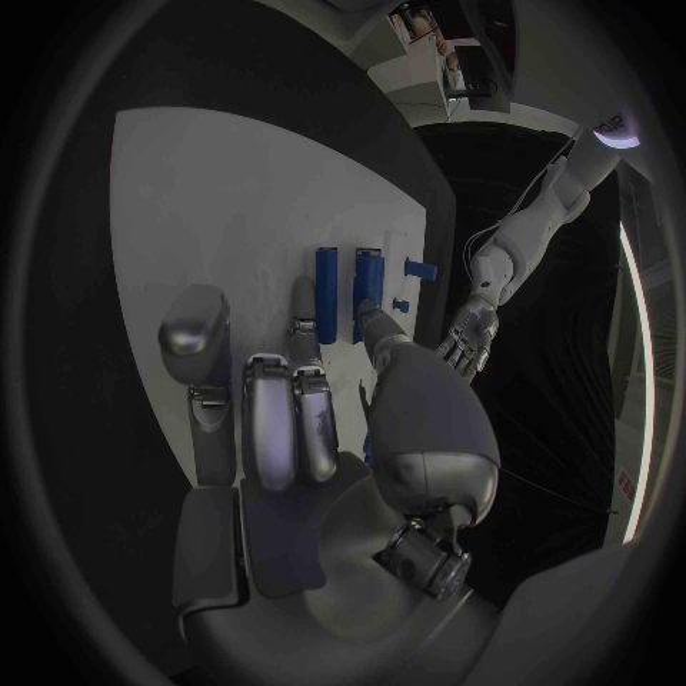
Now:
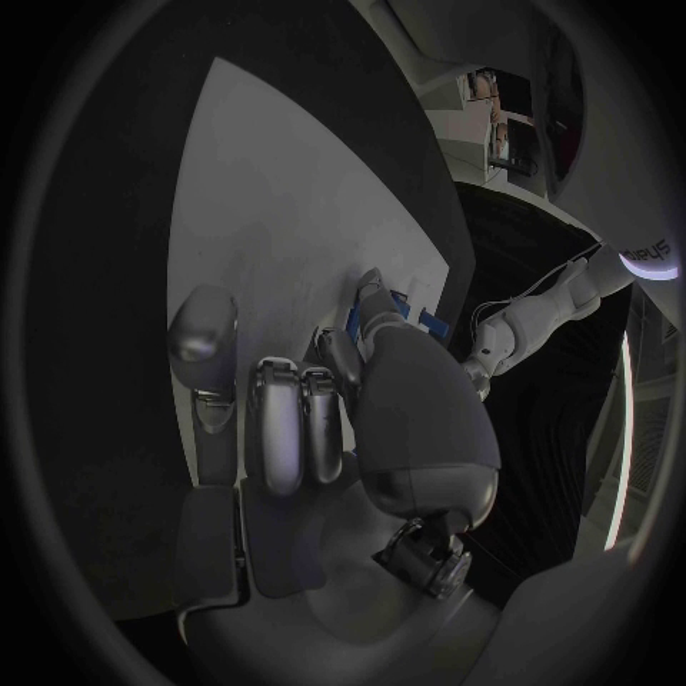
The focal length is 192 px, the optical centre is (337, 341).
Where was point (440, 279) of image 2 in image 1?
[419, 224]
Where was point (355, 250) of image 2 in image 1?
[309, 223]
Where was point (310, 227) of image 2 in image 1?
[252, 218]
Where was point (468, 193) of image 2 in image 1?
[432, 134]
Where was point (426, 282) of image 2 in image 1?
[403, 231]
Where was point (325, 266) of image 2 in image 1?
[279, 250]
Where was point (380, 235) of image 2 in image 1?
[334, 197]
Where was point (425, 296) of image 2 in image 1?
[404, 245]
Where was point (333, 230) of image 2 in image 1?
[278, 211]
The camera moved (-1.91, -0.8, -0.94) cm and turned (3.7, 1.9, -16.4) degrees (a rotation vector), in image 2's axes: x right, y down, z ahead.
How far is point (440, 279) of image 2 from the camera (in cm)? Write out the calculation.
In image 1: (419, 224)
Lens distortion: too large to triangulate
Depth by eye ~ 31.0 cm
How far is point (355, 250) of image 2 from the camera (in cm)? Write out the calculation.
In image 1: (309, 223)
Lens distortion: too large to triangulate
Depth by eye ~ 14.0 cm
